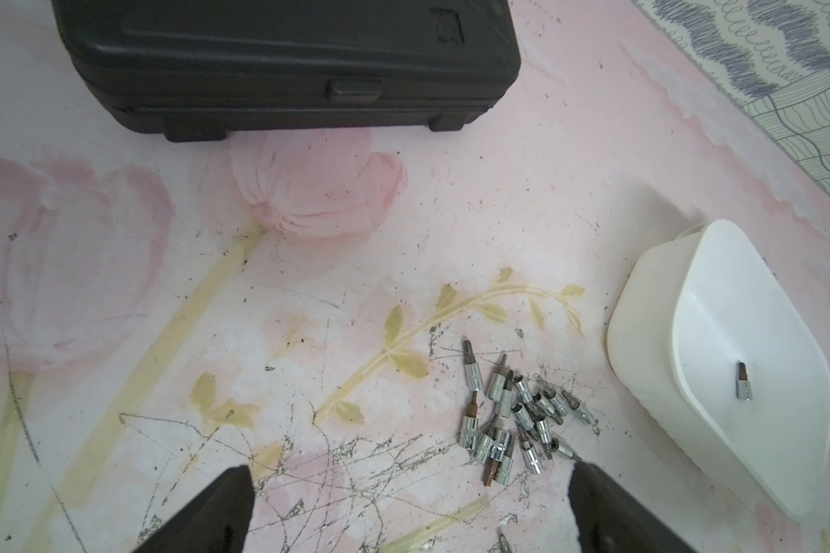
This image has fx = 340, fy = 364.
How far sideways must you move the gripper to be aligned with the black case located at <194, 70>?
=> Looks like 3.6 in to the left.
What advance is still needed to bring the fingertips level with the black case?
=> Looks like 4.1 in.
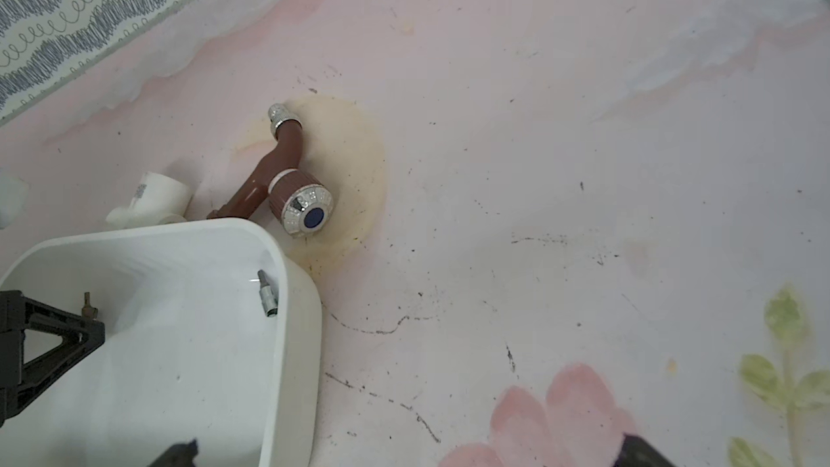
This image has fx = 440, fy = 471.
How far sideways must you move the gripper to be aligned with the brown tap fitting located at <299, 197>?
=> Looks like 2.7 in to the left.
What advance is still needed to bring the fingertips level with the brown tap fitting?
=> Looks like 7.8 in.
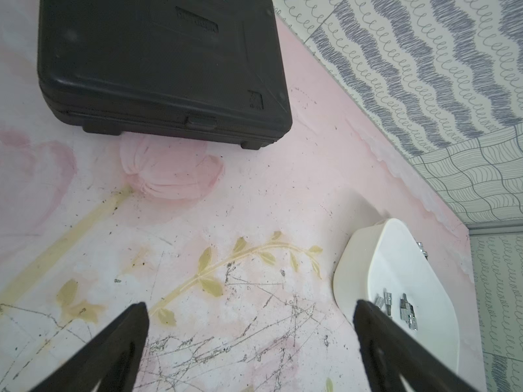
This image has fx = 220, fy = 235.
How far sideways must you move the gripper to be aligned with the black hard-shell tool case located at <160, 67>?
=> Looks like 3.0 in to the left.
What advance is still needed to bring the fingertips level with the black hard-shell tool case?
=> Looks like 5.8 in.
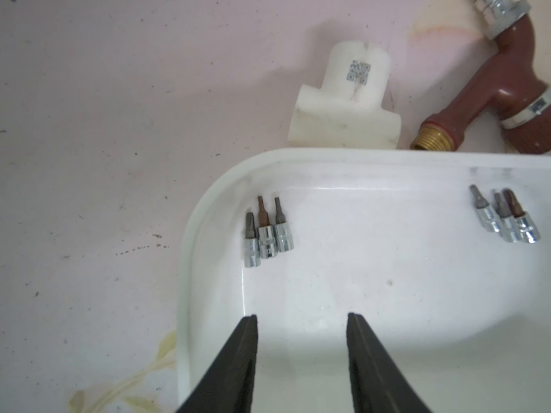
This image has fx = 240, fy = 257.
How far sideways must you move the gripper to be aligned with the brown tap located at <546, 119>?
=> Looks like 5.8 in to the right.
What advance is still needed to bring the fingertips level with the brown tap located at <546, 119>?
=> Looks like 3.3 in.
